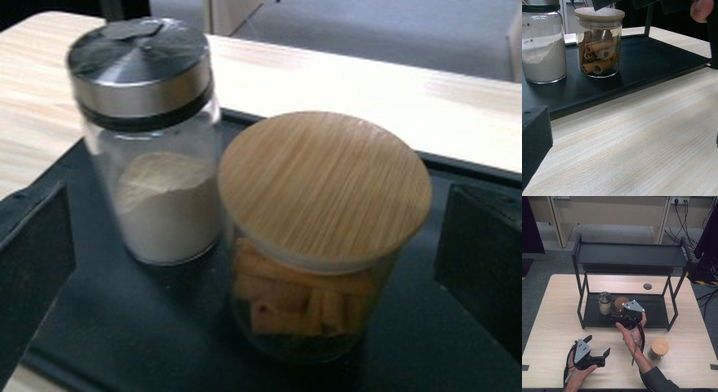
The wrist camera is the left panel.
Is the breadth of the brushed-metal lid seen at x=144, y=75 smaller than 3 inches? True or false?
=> True.
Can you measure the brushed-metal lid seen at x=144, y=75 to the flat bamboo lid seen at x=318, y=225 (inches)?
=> ~3.2 inches.
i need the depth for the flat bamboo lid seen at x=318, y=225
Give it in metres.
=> ~0.136 metres.
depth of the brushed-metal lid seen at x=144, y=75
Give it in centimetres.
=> ~14.7 centimetres.
